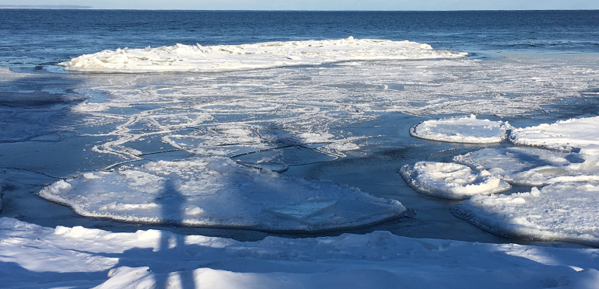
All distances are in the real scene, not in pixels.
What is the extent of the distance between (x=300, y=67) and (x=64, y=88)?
7378 mm

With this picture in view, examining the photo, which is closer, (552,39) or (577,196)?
(577,196)

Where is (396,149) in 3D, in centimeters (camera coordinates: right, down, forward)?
(114, 6, 710)

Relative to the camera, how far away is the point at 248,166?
20.4ft

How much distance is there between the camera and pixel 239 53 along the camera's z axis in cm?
2218

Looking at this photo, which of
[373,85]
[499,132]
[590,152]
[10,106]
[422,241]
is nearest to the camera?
[422,241]

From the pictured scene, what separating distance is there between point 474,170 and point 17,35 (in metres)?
39.2

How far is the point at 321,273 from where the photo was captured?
3.17m

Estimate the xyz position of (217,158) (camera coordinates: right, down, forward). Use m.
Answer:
(-0.89, 0.15, 6.62)

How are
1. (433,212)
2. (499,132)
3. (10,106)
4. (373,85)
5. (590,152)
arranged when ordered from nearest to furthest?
(433,212) → (590,152) → (499,132) → (10,106) → (373,85)

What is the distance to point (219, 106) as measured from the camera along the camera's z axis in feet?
34.0

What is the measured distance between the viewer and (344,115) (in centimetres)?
936

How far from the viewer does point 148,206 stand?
16.6 ft

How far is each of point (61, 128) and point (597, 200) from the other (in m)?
6.78

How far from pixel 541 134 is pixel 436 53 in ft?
53.8

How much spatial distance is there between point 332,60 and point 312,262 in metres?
17.1

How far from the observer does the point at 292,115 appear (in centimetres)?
938

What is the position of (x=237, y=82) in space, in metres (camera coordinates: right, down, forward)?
(-1.41, -1.41, 14.08)

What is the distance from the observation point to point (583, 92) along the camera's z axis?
38.8 feet

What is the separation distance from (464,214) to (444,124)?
3.74m

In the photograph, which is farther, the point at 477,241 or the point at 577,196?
the point at 577,196

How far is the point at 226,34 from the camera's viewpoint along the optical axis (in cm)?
4574

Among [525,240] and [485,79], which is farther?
[485,79]
